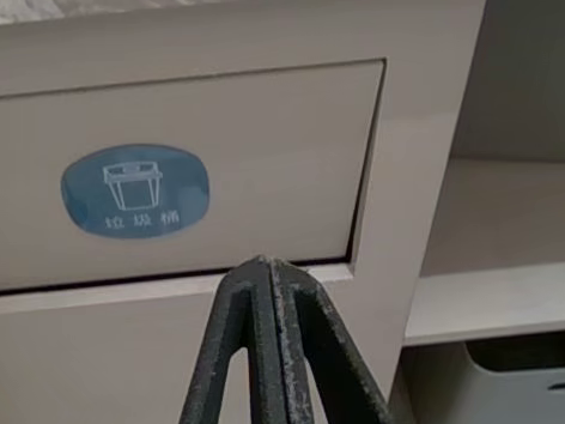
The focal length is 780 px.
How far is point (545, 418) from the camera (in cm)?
92.2
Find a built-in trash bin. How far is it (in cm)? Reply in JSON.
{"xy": [528, 399], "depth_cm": 87.5}
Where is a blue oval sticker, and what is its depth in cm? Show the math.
Pixel: (134, 187)
Edges: (61, 191), (208, 191)
Span in pixels = 208 − 61 = 147 px
True span ≈ 10.1 cm
Distance = focal length × true span / span in pixels = 780 × 10.1 / 147 = 53.6 cm
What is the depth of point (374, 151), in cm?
51.6
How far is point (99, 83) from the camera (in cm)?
44.9
